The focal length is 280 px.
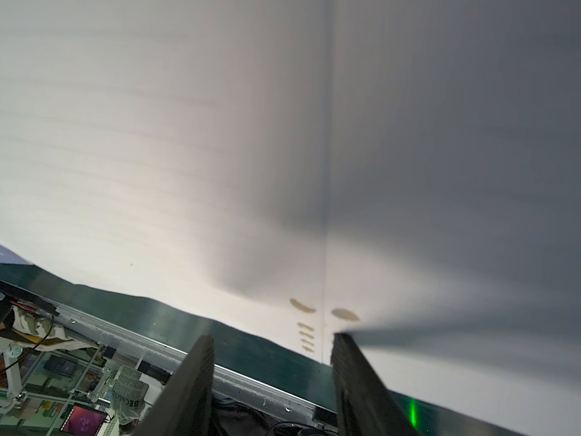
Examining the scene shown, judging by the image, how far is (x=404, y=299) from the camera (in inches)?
3.15

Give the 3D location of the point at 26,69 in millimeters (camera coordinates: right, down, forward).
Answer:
(-52, -27, 48)

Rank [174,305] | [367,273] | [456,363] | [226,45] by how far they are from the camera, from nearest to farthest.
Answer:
[226,45], [367,273], [456,363], [174,305]

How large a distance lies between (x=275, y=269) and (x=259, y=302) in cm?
2.6

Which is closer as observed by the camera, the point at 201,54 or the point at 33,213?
the point at 201,54

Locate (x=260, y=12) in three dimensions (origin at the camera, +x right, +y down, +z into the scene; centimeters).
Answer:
(-0.5, -2.8, 3.8)

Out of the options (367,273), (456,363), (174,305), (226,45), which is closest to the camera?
(226,45)

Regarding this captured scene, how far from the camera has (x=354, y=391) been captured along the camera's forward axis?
0.075 meters

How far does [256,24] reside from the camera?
0.129 feet

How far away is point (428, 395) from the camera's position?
4.90 inches

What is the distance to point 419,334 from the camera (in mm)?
89

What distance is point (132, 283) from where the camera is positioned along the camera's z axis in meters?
0.119

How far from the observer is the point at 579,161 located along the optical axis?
0.047 m

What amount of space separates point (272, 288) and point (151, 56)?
2.96 inches

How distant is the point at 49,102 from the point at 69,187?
0.087 feet

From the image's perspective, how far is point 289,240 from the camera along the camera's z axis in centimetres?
7.7

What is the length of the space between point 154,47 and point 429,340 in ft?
0.331

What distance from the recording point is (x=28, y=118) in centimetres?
5.6

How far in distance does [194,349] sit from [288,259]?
41mm

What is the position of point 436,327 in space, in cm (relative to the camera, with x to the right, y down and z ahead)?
(4.1, 2.9, 8.5)

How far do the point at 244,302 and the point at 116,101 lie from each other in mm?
84

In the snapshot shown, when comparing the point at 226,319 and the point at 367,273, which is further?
the point at 226,319

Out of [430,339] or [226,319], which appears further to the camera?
[226,319]
